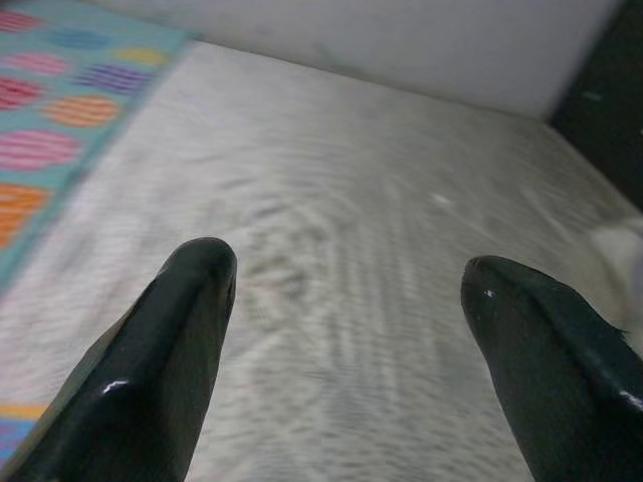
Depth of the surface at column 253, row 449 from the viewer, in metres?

0.394

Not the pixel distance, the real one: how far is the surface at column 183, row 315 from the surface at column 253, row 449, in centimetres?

37.7

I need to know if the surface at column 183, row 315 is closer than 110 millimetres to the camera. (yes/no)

yes

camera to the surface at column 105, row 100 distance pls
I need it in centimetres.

81.3

